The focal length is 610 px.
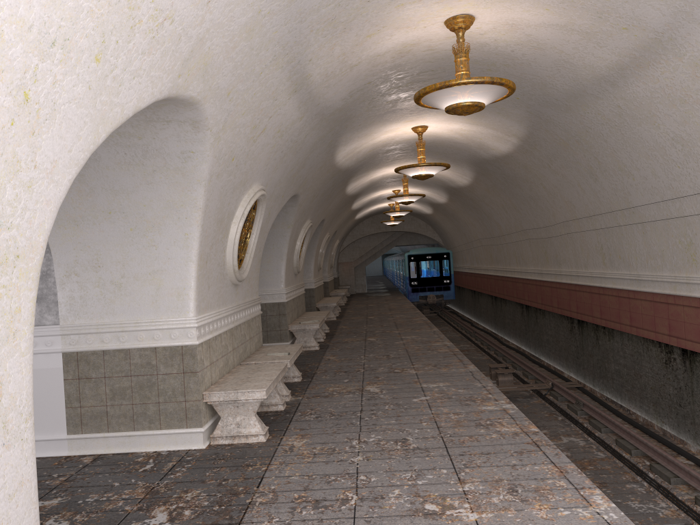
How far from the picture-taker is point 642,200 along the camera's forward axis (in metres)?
8.15

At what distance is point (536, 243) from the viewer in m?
13.9

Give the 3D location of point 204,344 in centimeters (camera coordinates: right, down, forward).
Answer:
(-142, 80, 591)

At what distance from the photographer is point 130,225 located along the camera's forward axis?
5.55 meters

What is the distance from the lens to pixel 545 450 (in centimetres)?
499

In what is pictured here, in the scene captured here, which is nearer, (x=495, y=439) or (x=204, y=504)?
(x=204, y=504)

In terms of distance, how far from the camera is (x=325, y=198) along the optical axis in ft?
44.6

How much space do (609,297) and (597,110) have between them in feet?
12.3

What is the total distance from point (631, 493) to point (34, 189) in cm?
681

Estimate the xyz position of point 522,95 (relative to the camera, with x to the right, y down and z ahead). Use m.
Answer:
(2.36, -2.28, 8.28)

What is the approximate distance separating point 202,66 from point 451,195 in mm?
15418

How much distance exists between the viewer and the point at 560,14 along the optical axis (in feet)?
18.9

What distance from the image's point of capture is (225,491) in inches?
179

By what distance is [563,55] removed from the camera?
21.7 ft

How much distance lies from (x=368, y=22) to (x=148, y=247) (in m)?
2.90

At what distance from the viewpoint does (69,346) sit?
18.8 ft

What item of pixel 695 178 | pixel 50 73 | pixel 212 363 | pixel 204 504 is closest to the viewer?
pixel 50 73

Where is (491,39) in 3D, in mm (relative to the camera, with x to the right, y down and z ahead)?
(1554, -2437, 6640)

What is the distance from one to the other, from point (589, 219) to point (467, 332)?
10873 millimetres

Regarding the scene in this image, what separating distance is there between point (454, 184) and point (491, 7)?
1131 centimetres

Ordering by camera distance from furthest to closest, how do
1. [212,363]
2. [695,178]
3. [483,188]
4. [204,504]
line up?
[483,188], [695,178], [212,363], [204,504]

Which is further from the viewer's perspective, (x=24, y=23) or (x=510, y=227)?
(x=510, y=227)

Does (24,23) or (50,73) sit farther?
(50,73)
